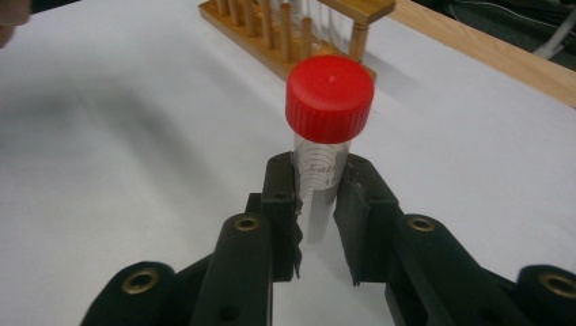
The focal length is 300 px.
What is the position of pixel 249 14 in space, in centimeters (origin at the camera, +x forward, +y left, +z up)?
(31.0, 4.0, 15.8)

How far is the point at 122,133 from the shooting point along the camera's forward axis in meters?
0.270

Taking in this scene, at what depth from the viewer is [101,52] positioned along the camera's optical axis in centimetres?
34.5

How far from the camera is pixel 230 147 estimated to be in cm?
26.0

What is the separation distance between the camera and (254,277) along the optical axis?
54 mm

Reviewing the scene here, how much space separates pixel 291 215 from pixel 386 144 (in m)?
0.204

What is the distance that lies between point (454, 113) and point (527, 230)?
0.389 feet

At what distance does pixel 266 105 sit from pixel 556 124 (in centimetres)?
27.0

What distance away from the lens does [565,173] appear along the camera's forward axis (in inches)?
9.39

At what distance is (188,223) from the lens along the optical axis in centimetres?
21.9

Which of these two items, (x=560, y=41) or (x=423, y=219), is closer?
(x=423, y=219)

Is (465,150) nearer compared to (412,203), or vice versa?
(412,203)

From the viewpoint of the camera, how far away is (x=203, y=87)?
306mm

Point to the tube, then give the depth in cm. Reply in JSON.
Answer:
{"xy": [319, 184], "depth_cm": 8.3}

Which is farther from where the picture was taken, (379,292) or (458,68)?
(458,68)

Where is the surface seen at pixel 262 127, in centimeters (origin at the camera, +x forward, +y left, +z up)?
(27.3, 2.2, 3.4)

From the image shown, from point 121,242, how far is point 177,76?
0.605 ft

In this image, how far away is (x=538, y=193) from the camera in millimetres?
228
